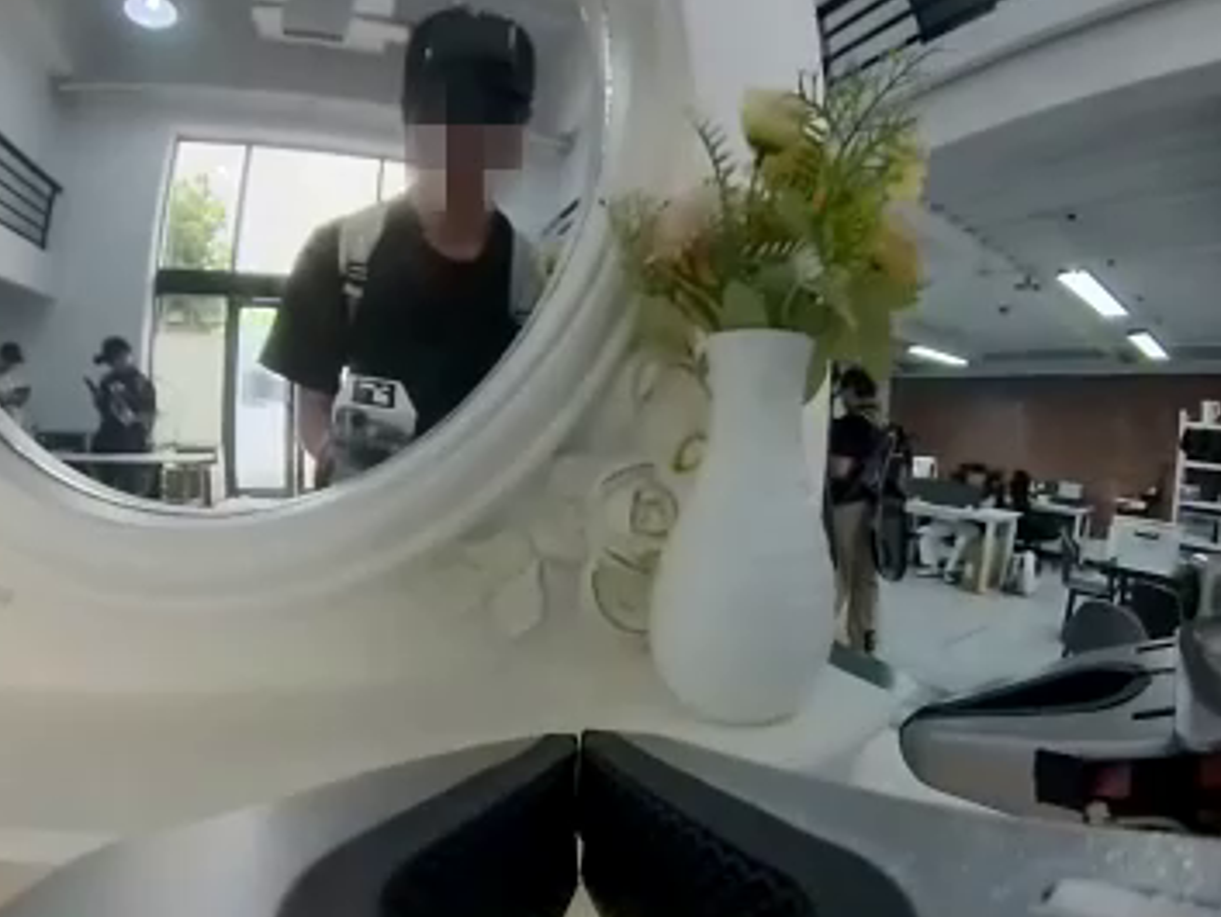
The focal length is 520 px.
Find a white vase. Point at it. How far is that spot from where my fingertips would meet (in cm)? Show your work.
Where the fingertips would meet: at (618, 705), depth ~ 11.0 cm
White vase: at (741, 583), depth ~ 24.2 cm
Forward = object depth - fingertip depth = 24.2 - 11.0 = 13.2 cm
Right of the fingertips ~ 6.9 cm
Down from the fingertips ~ 0.3 cm
Distance = sqrt(forward**2 + right**2 + down**2) = sqrt(13.2**2 + 6.9**2 + 0.3**2) = 14.9 cm
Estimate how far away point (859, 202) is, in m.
0.215
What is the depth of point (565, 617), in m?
0.303
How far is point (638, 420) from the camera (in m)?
0.313
